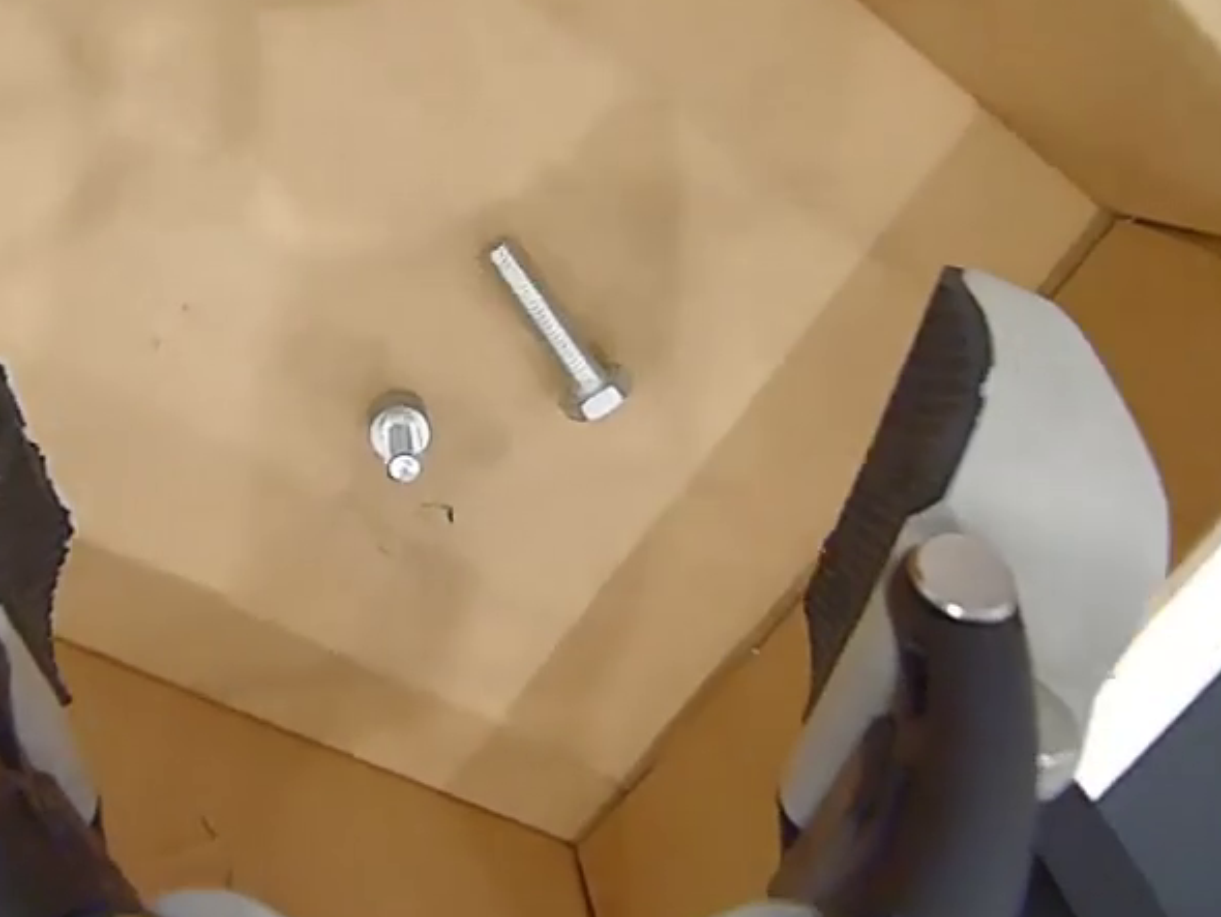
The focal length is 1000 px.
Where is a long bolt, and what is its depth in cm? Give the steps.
Location: (561, 340)
Endpoints: (512, 241), (608, 417)
Size in pixels = sqrt((608 - 512)**2 + (417 - 241)**2) = 200 px
Physical size ~ 4.0 cm
Distance from the camera = focal length * physical size / size in pixels = 1000 * 4.0 / 200 = 20.0 cm
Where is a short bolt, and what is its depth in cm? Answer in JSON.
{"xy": [402, 435], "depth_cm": 20.0}
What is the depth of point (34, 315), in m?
0.191
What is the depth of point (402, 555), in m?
0.220
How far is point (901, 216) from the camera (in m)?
0.205
